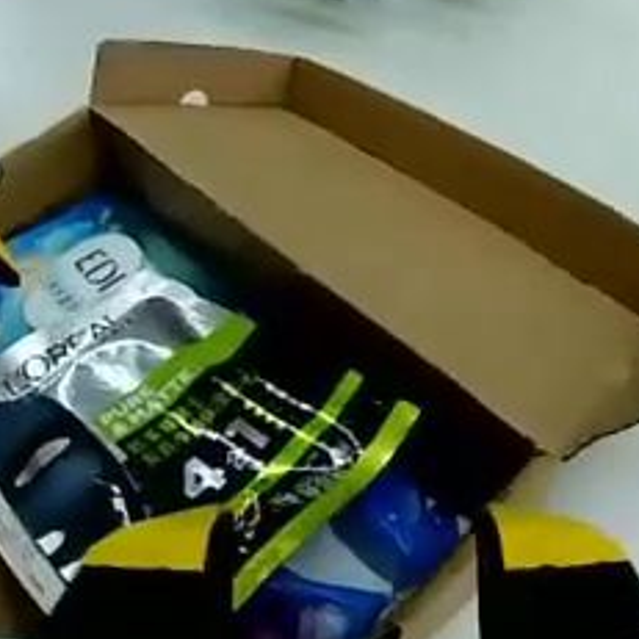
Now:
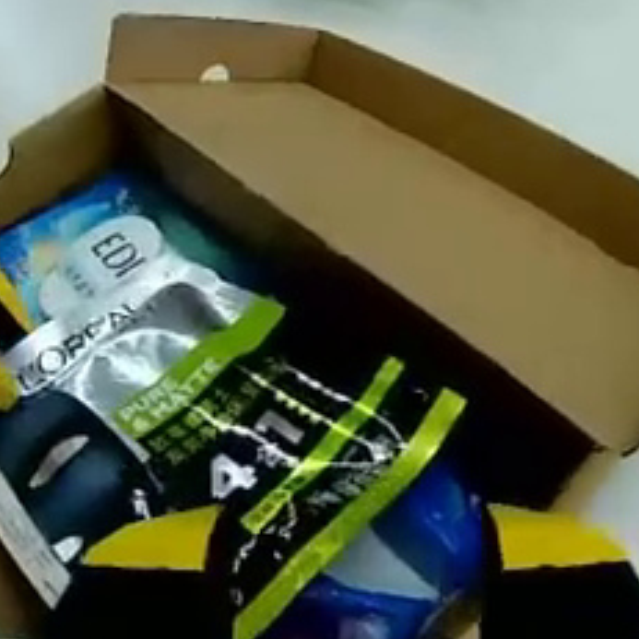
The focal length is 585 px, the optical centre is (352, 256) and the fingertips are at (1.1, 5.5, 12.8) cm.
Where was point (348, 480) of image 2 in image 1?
[308, 483]
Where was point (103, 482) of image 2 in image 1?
[84, 482]
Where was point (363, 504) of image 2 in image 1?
[322, 505]
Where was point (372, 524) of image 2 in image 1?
[329, 522]
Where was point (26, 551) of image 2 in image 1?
[12, 547]
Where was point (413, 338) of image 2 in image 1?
[373, 353]
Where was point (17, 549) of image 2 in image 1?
[5, 545]
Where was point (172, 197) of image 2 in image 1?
[152, 217]
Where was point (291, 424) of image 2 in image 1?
[258, 430]
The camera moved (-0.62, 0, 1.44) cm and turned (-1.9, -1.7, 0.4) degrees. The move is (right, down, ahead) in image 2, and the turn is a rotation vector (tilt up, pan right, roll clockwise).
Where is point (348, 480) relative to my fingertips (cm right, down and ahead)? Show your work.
In image 1: (308, 483)
Lens distortion: too large to triangulate
Estimated depth: about 15.5 cm
Right of the camera: about -0.1 cm
Down from the camera: about 6.3 cm
From the fingertips = (right, down, depth) - fingertips = (-0.1, 6.3, 15.5) - (1.1, 5.5, 12.8) = (-1.2, 0.8, 2.7) cm
Would closing now pinch that exact spot? no
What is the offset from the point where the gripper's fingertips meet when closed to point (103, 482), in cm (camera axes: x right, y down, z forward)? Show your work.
In image 1: (84, 482)
Lens distortion: too large to triangulate
Estimated depth: about 15.6 cm
Right of the camera: about -7.5 cm
Down from the camera: about 6.8 cm
From the fingertips = (right, down, depth) - fingertips = (-7.5, 6.8, 15.6) - (1.1, 5.5, 12.8) = (-8.6, 1.3, 2.8) cm
Would closing now pinch that exact spot? no
